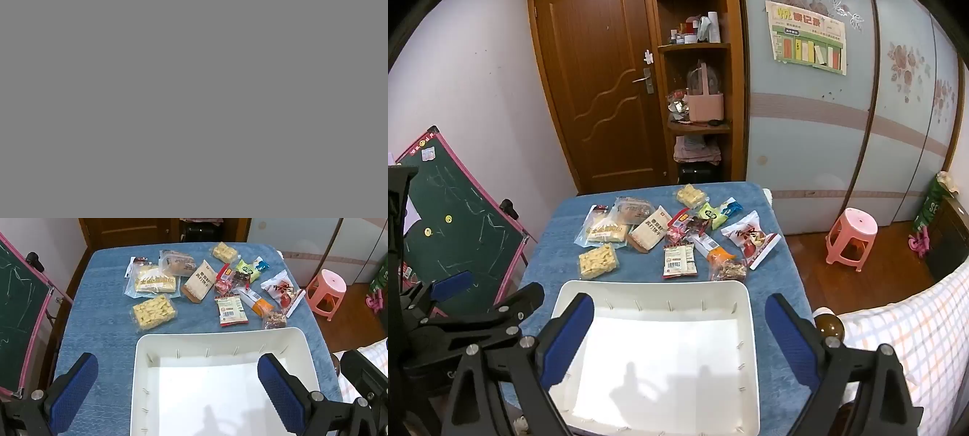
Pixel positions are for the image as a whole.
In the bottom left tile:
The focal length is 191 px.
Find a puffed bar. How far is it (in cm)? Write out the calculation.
Location: (155, 311)
Edge pixels: (134, 320), (172, 304)
Size in pixels = sqrt((172 - 134)^2 + (320 - 304)^2) = 41 px
Physical size: about 9.2 cm
Distance from the camera = focal length * physical size / size in pixels = 191 * 9.2 / 41 = 42.9 cm
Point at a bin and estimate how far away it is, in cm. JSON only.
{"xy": [143, 400], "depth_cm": 30.3}
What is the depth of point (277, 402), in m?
0.078
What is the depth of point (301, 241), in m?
1.038
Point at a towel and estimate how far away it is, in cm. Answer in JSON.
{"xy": [97, 338], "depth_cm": 41.3}
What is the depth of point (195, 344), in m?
0.341
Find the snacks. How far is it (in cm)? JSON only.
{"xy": [200, 282], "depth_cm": 48.2}
